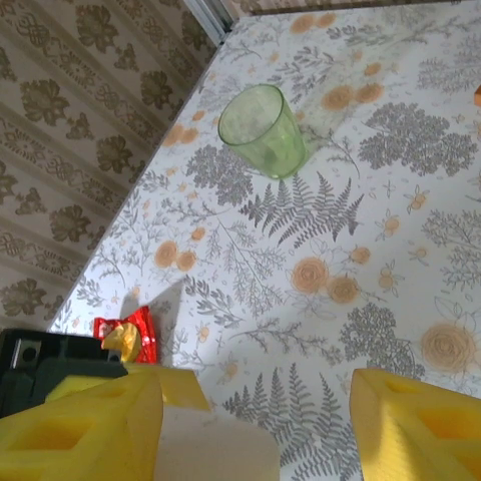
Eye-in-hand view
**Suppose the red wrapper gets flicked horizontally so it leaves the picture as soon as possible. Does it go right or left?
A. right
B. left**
B

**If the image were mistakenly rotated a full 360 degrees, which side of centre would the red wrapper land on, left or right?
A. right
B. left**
B

